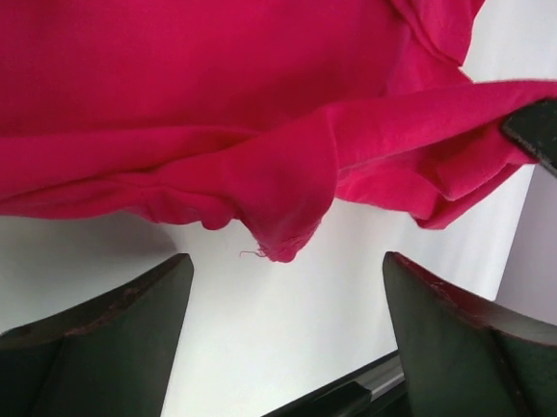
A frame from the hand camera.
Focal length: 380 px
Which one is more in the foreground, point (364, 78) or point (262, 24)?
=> point (262, 24)
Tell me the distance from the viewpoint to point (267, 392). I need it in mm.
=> 226
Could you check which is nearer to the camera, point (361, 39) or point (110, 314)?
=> point (110, 314)
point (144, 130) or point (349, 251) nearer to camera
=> point (144, 130)
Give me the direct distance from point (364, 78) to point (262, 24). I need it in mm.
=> 71
